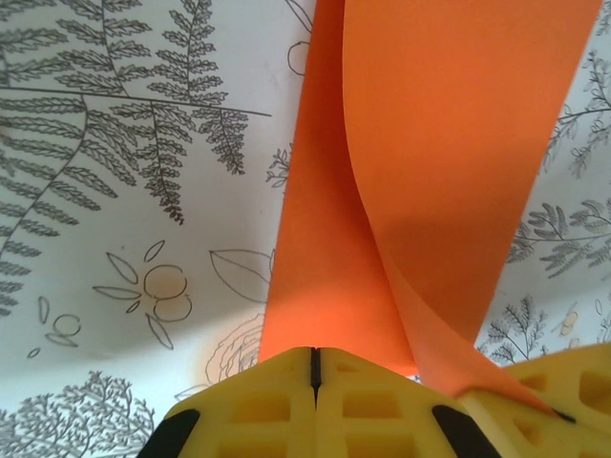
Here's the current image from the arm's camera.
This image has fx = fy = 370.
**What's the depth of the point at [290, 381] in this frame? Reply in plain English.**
It's about 0.074 m away.

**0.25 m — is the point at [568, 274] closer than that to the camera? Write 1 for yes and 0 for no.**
1

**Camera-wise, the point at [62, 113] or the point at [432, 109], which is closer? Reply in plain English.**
The point at [62, 113] is nearer the lens.

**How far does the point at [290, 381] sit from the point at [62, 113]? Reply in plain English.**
About 0.072 m, straight-line.

